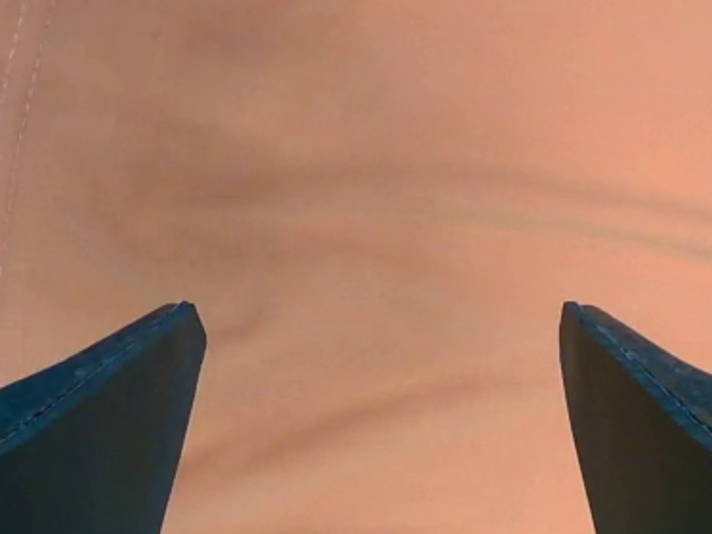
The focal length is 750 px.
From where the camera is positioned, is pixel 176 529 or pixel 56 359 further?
pixel 176 529

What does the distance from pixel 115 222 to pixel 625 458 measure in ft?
0.505

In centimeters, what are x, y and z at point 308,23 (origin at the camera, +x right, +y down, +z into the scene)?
(-1.3, -6.6, 20.3)

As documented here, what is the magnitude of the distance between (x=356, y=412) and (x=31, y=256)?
113 mm

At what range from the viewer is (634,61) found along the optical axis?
231 millimetres

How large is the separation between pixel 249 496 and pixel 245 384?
0.146ft

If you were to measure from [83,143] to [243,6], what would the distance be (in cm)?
5.6

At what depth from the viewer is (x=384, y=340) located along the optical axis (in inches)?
9.75

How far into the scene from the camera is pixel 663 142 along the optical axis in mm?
245

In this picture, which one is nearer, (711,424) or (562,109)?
(711,424)

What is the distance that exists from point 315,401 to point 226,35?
0.120 metres

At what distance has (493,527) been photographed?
293mm

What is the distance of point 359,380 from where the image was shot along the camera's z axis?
0.251 metres

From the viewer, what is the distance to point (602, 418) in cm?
11.7

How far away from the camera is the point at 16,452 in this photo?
0.276ft

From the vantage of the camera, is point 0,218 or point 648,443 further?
point 0,218

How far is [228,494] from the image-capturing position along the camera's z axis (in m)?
0.256

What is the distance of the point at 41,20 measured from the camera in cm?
18.7

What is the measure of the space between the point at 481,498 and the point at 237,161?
16.2 cm

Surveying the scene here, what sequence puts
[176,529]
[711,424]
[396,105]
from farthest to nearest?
[176,529] > [396,105] > [711,424]

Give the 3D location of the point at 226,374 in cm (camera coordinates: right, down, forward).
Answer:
(-4.0, 3.3, 23.8)

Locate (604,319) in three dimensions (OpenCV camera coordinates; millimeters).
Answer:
(44, 9, 129)

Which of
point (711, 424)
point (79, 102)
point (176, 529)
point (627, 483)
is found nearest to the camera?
point (711, 424)
